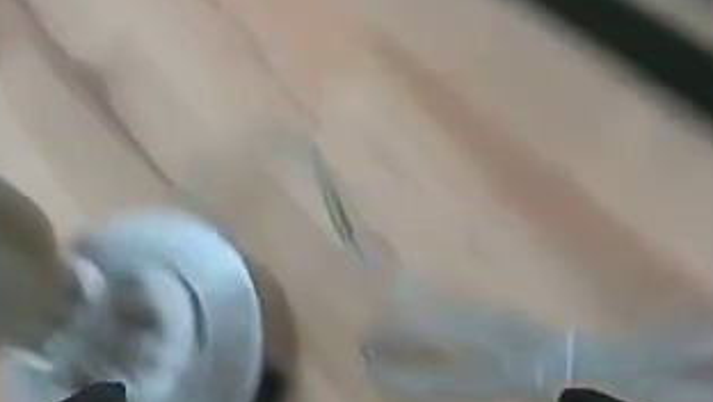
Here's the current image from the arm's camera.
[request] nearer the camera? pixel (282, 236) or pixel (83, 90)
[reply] Pixel (282, 236).
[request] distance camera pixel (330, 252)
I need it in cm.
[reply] ~32.6cm.
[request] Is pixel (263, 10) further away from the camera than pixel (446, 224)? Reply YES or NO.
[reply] YES.
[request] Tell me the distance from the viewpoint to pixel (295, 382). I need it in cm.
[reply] ~30.4cm.
